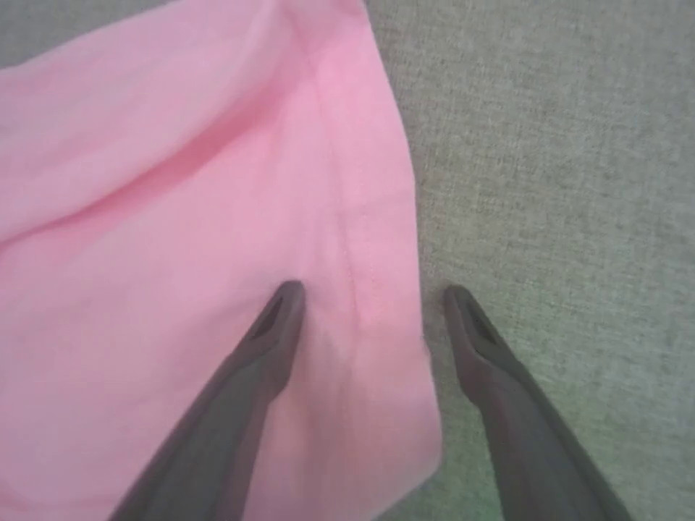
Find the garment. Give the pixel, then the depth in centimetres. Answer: (x=135, y=238), 11.8 cm
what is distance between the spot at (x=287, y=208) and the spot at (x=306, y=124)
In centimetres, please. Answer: 2.9 cm
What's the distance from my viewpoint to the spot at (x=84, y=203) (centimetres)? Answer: 12.0 cm
